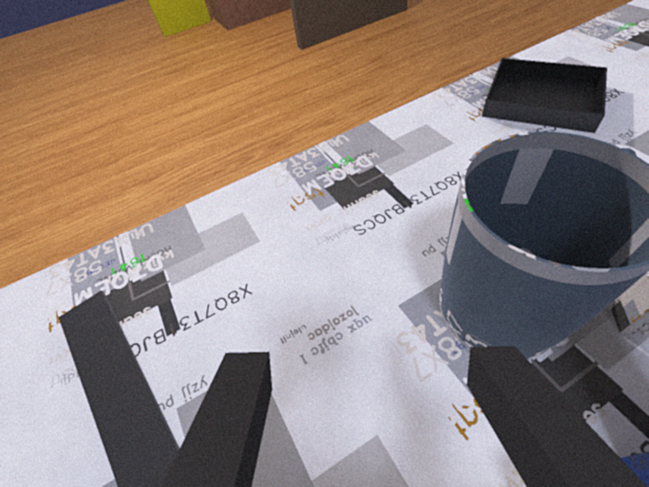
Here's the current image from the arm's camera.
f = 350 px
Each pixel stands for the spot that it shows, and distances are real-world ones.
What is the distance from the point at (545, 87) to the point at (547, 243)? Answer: 23.2 centimetres
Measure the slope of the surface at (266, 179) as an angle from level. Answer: 0 degrees
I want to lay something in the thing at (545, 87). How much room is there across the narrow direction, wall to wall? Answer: 7.8 centimetres
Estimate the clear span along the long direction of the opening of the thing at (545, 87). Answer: 8.9 centimetres
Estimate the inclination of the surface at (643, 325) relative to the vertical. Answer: 0 degrees
